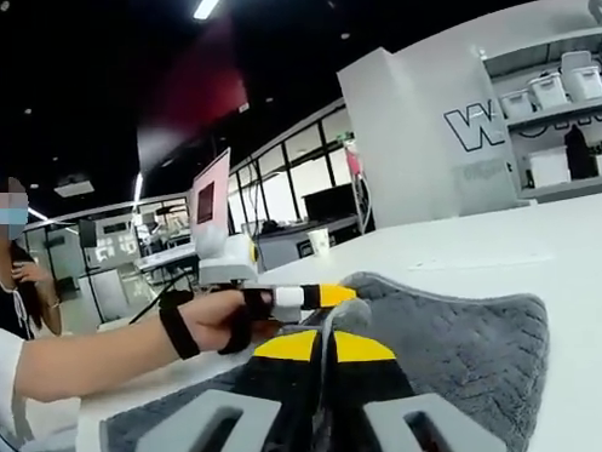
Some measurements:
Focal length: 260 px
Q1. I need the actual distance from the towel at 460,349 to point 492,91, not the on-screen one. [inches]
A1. roughly 81.0 inches

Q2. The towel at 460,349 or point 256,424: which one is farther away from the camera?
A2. I'd go with the towel at 460,349.

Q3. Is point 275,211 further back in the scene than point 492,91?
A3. Yep

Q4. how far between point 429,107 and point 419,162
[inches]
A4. Best guess: 25.6 inches.

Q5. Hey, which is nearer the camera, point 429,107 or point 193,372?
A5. Point 193,372.

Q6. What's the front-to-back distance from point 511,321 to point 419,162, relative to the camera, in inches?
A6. It's 87.2 inches farther away.

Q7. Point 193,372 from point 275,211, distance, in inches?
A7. I'd say 202.4 inches.

